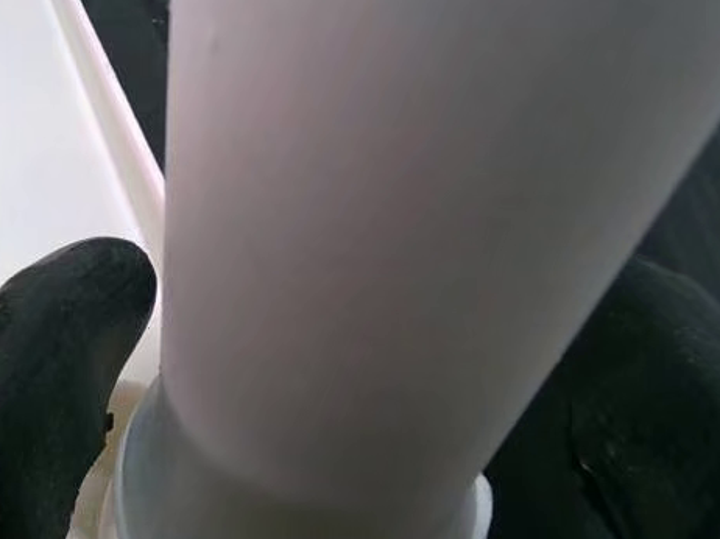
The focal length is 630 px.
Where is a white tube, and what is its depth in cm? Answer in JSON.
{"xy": [462, 45], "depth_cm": 4.6}
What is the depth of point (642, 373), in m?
0.068
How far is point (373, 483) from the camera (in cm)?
6.7
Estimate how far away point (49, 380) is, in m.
0.064
